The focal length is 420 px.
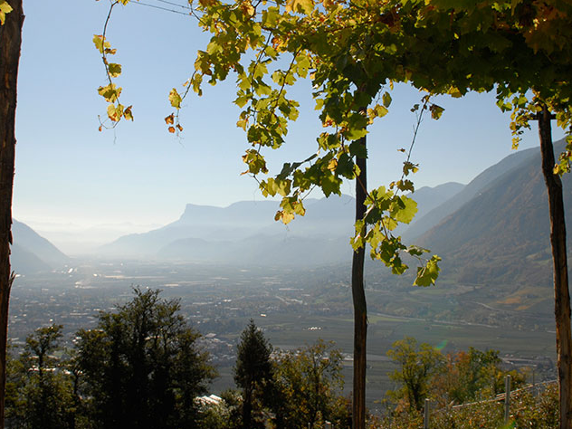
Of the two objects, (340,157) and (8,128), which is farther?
(8,128)

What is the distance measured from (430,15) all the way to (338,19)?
0.68 meters

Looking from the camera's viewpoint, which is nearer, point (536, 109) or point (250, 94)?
point (250, 94)

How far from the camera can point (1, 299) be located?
267 cm

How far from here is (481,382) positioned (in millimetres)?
29466

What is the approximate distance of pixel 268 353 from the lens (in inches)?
941

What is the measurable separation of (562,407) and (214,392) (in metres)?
58.2

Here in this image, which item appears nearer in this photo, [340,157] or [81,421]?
[340,157]

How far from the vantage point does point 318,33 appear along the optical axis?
1.87 meters

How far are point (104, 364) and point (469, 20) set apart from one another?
2084cm

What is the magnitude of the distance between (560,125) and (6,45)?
16.6 feet

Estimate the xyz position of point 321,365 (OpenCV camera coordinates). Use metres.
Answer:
(2.08, 8.58, 24.18)

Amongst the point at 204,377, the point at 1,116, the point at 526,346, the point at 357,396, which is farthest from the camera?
the point at 526,346

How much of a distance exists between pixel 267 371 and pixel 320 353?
10.7ft

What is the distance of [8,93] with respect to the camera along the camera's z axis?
2.70 m

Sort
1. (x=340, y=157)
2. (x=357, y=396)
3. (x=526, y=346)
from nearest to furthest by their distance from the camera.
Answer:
(x=340, y=157) → (x=357, y=396) → (x=526, y=346)

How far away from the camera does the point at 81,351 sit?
63.9ft

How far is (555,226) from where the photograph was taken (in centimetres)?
442

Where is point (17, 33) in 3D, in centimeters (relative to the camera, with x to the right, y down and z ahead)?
(-170, -115, 274)

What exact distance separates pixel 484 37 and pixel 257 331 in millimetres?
24114

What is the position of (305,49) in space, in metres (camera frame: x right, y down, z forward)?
(0.10, -0.78, 2.00)

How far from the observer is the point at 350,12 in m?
2.02

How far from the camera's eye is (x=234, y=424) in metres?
23.1
